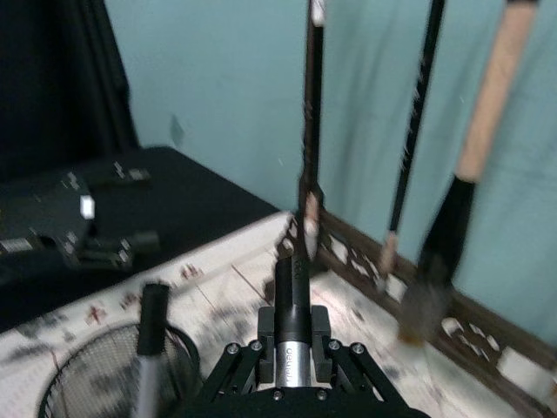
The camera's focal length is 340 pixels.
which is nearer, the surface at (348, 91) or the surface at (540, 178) the surface at (540, 178)
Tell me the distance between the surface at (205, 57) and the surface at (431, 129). about 37.7 centimetres
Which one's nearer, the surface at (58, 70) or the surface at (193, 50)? the surface at (193, 50)
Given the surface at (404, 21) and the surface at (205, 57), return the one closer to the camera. the surface at (404, 21)
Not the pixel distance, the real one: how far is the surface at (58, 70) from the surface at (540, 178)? about 90.8 centimetres
